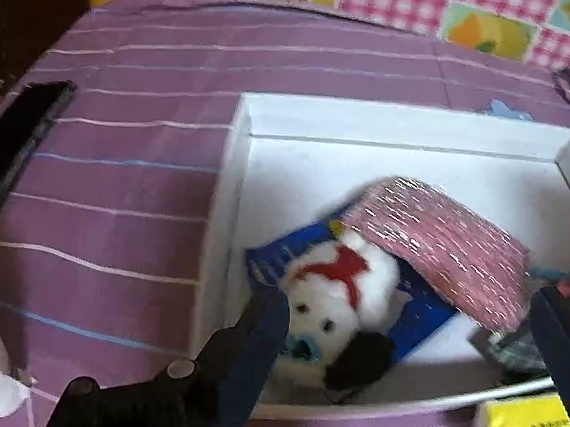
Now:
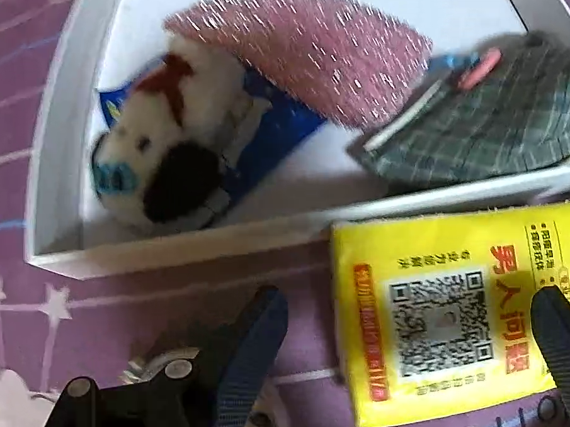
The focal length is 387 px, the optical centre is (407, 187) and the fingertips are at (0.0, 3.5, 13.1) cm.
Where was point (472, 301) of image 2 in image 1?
out of view
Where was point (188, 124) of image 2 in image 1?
[364, 314]
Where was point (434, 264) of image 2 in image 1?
out of view
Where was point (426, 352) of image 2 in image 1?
out of view
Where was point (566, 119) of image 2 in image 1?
out of view
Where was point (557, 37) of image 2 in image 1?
out of view
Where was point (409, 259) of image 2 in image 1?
[538, 424]
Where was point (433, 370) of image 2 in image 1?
out of view
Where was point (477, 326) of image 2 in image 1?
out of view
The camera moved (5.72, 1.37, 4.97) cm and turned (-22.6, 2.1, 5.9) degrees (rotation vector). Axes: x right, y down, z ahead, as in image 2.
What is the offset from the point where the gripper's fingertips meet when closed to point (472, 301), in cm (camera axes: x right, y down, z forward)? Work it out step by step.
In image 1: out of view, so can't triangulate
Depth ≈ 11.7 cm
Right of the camera ≈ 2.1 cm
Down from the camera ≈ 3.6 cm
From the fingertips = (right, down, depth) − fingertips = (2.1, 3.6, 11.7) − (0.0, 3.5, 13.1) = (2.1, 0.1, -1.4) cm
Would closing now pinch that exact spot? maybe
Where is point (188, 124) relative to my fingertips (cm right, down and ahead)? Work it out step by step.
In image 1: (364, 314)
Lens distortion: too large to triangulate
Depth ≈ 12.3 cm
Right of the camera ≈ -8.0 cm
Down from the camera ≈ -2.3 cm
From the fingertips = (right, down, depth) − fingertips = (-8.0, -2.3, 12.3) − (0.0, 3.5, 13.1) = (-8.0, -5.8, -0.8) cm
Would closing now pinch that exact spot? no
